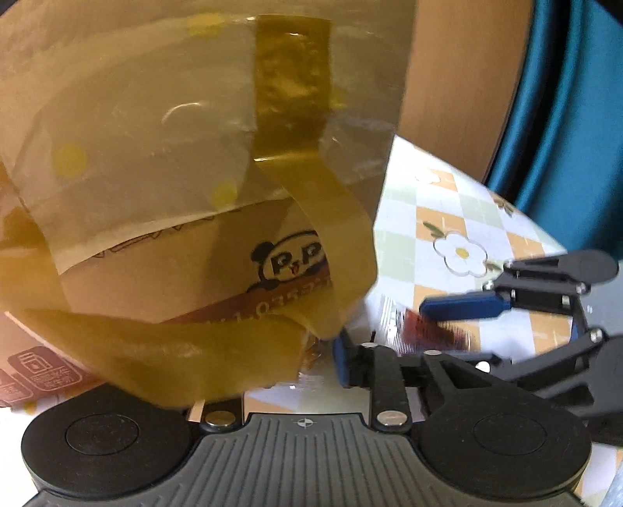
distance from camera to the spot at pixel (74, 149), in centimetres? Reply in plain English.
From where the picture was taken, the spot at pixel (74, 149) is about 5.8 cm away.

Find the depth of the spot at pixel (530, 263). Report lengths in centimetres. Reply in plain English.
The camera sees the spot at pixel (530, 263) at a depth of 15.7 cm.

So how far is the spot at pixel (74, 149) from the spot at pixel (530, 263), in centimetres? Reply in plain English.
A string stretched from the spot at pixel (74, 149) to the spot at pixel (530, 263) would measure 24.2 cm.

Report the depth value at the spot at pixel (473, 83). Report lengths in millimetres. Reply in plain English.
The depth of the spot at pixel (473, 83) is 409 mm.

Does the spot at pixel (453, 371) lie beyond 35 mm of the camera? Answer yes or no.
yes

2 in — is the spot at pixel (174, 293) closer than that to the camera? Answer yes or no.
no

